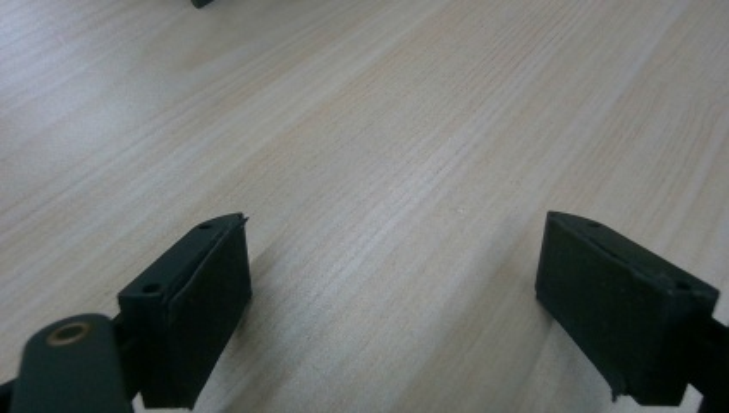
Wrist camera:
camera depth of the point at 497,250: 11 centimetres
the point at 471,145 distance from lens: 13 centimetres
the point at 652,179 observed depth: 12 centimetres
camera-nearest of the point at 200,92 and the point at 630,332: The point at 630,332
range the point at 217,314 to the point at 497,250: 8 centimetres
